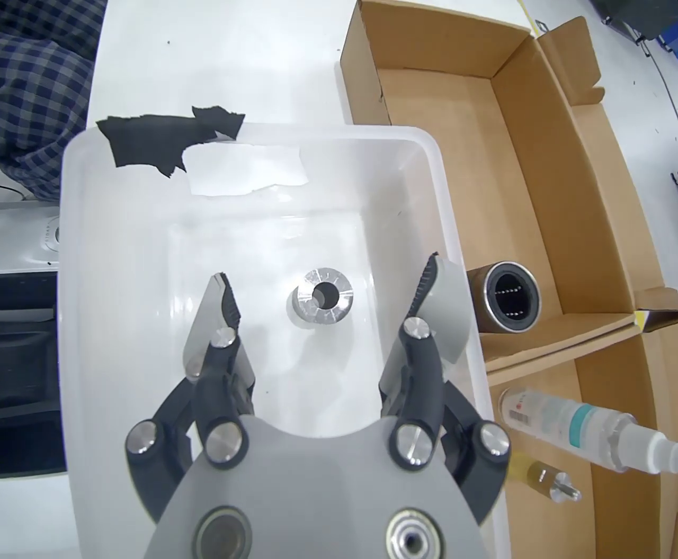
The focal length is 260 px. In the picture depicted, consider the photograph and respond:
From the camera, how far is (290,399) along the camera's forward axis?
0.653ft

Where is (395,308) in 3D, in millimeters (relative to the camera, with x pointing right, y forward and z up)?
(55, 205, -33)

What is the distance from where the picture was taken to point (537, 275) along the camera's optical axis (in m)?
0.261

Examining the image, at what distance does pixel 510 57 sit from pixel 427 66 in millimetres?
106

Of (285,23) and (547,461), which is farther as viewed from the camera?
(285,23)

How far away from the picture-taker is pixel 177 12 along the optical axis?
244 millimetres

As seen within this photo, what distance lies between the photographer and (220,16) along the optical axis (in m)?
0.253

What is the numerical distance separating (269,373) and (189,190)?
0.147m

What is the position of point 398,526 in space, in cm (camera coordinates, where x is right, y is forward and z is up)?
(1.4, 4.5, -4.9)

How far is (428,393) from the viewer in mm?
70

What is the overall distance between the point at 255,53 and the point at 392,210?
224mm

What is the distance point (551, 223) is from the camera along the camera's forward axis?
261 mm

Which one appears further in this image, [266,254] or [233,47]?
[233,47]

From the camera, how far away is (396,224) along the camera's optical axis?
190mm

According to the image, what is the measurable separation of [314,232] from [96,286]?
15.1cm

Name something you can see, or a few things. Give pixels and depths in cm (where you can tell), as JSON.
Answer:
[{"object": "silver ring", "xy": [320, 302]}, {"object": "clear plastic bin", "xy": [440, 173]}, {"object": "black cylindrical bearing", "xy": [502, 296], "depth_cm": 18.6}, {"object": "white bottle", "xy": [571, 422], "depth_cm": 16.4}]

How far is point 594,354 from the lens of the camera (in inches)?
9.24

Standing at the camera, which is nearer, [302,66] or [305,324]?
[305,324]
